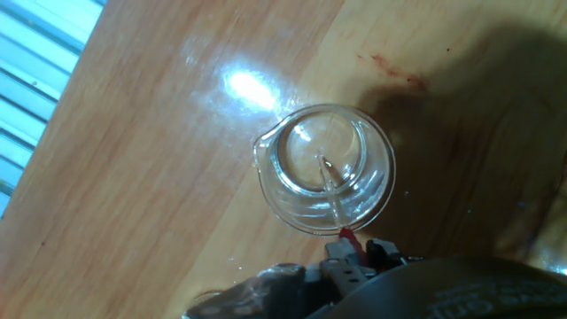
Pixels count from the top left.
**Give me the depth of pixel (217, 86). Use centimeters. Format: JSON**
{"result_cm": 32.9}

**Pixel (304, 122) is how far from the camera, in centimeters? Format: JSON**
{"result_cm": 32.8}

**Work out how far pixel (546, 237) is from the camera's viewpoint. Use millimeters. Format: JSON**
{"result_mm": 340}

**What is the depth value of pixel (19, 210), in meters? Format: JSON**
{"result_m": 0.348}

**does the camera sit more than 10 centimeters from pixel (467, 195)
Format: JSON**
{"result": true}

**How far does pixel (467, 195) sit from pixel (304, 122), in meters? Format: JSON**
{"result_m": 0.150}

